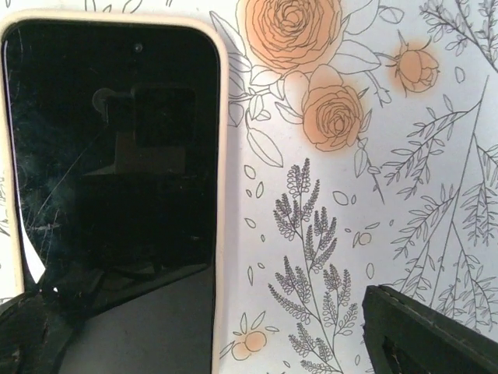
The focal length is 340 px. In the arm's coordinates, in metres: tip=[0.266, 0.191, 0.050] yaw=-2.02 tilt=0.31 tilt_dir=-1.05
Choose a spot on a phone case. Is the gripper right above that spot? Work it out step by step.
Phone case: at (5, 138)
Spot straight below the gripper: (190, 255)
Gap right in the image ≈ -0.065 m
Gap up in the image ≈ 0.049 m
Image right, in the arm's axes = (cos(yaw), sin(yaw)) = (cos(-2.02), sin(-2.02)) = (-0.434, -0.901)
Image up, in the arm's axes = (-sin(yaw), cos(yaw)) = (0.901, -0.434)
Move = gap right * image right + gap up * image up = -0.065 * (-0.434, -0.901) + 0.049 * (0.901, -0.434) = (0.072, 0.037) m
Goal = tip + move = (0.266, 0.191) + (0.072, 0.037) = (0.338, 0.228) m
Distance to move = sqrt(0.072^2 + 0.037^2) = 0.081 m
Lined up (within 0.02 m)? 0.081 >= 0.02, so no
